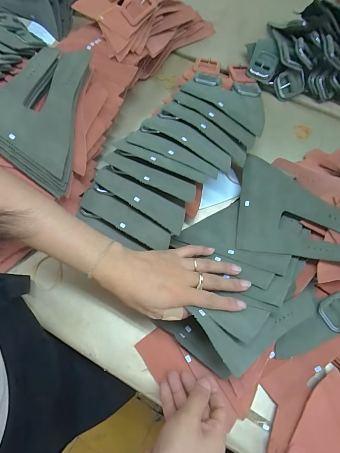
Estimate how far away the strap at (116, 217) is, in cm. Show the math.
Edge pixels: (83, 195), (169, 245)
Physical size ≈ 14.3 cm
Apparent size = √((169 − 83)² + (245 − 195)²) = 99 px
Focal length ≈ 280 px
Distance = focal length × physical size ÷ apparent size = 280 × 14.3 ÷ 99 = 40.4 cm
